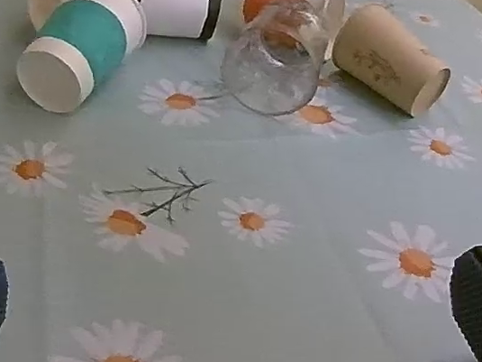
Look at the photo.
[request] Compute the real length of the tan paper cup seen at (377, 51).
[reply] 102 mm
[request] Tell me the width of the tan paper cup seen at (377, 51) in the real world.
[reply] 59 mm
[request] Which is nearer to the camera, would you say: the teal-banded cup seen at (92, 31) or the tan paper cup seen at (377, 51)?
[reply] The teal-banded cup
